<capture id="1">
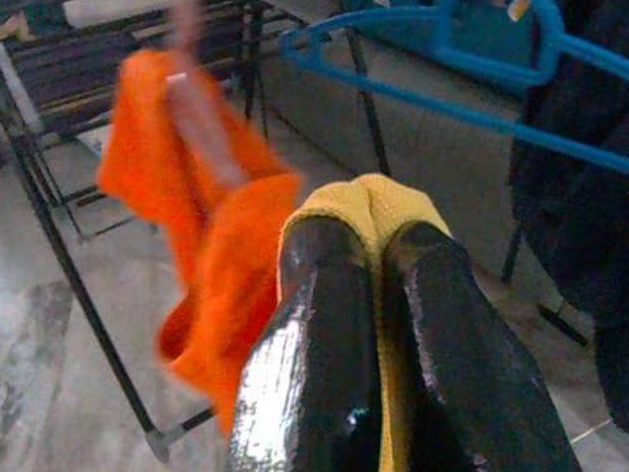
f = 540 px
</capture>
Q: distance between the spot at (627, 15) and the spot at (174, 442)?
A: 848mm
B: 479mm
A
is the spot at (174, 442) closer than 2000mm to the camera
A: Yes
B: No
A
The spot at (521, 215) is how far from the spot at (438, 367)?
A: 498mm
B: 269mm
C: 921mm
A
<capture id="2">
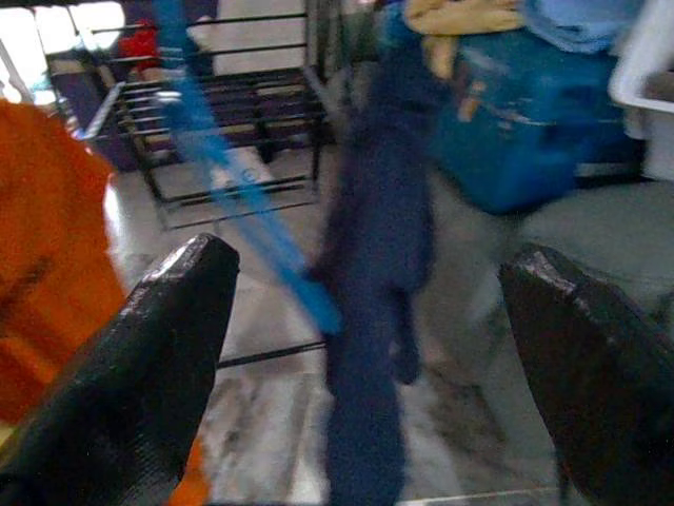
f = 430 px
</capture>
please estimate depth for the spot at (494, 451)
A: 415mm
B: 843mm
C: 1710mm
B
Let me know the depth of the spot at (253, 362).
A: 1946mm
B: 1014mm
B
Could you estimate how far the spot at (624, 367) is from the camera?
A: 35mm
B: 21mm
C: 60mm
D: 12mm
C
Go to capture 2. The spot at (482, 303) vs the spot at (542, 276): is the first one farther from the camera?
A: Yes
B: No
A
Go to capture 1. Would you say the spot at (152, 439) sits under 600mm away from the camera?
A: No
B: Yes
A
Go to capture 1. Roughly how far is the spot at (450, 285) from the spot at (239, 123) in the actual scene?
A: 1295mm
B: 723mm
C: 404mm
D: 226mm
D
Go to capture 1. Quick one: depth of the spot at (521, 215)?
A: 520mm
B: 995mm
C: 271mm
A
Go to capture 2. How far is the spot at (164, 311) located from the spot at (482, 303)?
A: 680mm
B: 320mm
A
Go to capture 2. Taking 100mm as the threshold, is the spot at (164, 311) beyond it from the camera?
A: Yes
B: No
B
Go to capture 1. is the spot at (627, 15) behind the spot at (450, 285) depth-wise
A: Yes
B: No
A
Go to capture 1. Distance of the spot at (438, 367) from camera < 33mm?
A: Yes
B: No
B
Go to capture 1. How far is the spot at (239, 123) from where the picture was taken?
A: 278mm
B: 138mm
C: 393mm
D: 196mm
A
